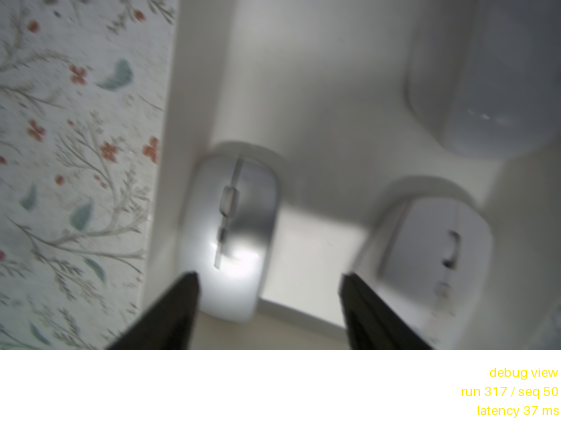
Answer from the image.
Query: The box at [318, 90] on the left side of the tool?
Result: No.
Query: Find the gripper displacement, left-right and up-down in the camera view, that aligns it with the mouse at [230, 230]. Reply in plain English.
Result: 0.026 metres to the left and 0.011 metres up in the gripper frame.
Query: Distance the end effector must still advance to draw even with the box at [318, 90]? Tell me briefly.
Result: Still 0.057 metres.
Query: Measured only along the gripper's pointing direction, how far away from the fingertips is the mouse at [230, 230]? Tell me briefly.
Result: 0.024 metres forward.
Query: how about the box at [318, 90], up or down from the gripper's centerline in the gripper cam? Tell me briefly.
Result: Up.
